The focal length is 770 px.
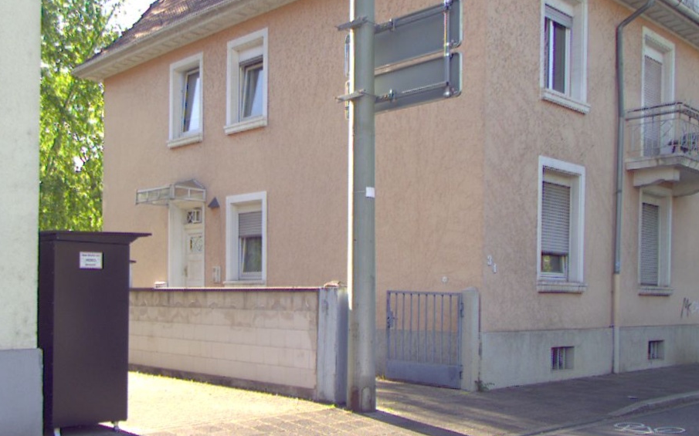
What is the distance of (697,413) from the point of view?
36.7ft

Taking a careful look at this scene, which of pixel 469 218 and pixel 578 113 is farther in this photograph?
pixel 578 113

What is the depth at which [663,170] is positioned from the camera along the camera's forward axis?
16.7 metres

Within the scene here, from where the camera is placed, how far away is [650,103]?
16.5 meters

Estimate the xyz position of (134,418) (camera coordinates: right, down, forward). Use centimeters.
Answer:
(-237, 212, 808)

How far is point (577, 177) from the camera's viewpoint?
15.3 m

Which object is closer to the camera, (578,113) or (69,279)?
(69,279)

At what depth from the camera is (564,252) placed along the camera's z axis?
50.0 ft

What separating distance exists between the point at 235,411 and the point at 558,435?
12.1ft

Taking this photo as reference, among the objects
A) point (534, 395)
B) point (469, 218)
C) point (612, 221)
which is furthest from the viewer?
point (612, 221)

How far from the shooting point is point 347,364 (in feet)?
32.7

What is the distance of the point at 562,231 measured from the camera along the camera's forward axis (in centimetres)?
1496

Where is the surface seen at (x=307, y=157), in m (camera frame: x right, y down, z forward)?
(-0.86, -1.13, 15.30)

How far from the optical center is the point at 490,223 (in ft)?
41.8

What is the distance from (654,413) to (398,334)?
408 cm

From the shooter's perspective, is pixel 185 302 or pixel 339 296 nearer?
pixel 339 296

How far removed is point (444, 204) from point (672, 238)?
7.56m

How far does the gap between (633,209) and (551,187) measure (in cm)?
306

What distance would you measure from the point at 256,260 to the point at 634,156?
26.0ft

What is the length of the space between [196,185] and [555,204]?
754 centimetres

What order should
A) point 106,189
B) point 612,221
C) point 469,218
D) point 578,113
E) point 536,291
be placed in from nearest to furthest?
point 469,218, point 536,291, point 578,113, point 612,221, point 106,189

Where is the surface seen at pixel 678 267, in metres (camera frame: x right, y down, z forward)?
(7.22, 1.11, 18.44)

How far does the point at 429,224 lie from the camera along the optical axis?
13335 mm
